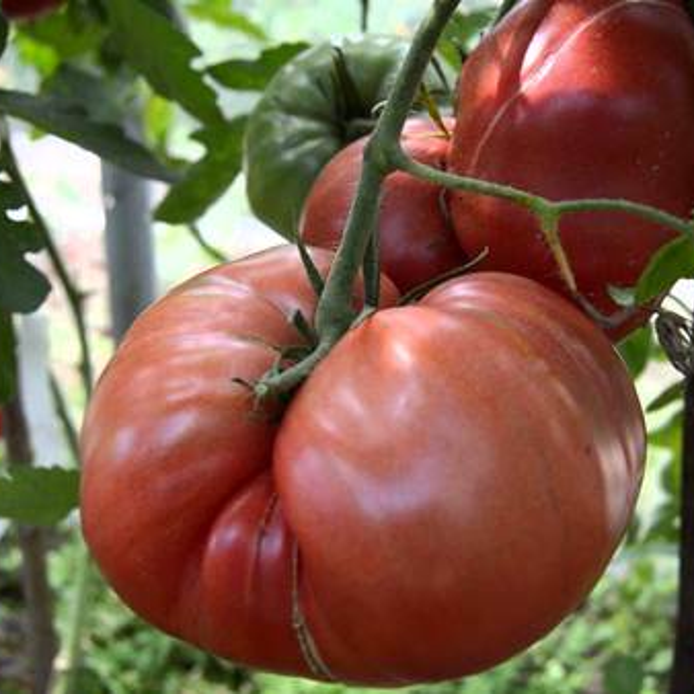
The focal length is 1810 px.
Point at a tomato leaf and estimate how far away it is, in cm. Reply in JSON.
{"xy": [79, 130], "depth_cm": 59.5}
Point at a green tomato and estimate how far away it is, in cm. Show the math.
Location: (313, 122)
Opposite edges: (251, 208), (372, 37)
Size in pixels = √((372 − 251)² + (208 − 37)²) = 209 px
Physical size ≈ 6.4 cm
Depth = focal length × physical size ÷ size in pixels = 1810 × 6.4 ÷ 209 = 55.4 cm
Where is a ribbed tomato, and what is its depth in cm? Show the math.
Location: (360, 475)
Opposite edges: (85, 483), (639, 467)
Size in pixels = √((639 − 85)² + (483 − 467)²) = 554 px
Physical size ≈ 12.0 cm
Depth = focal length × physical size ÷ size in pixels = 1810 × 12.0 ÷ 554 = 39.2 cm
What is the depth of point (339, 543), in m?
0.381
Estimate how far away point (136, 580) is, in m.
0.405
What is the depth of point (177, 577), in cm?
40.5
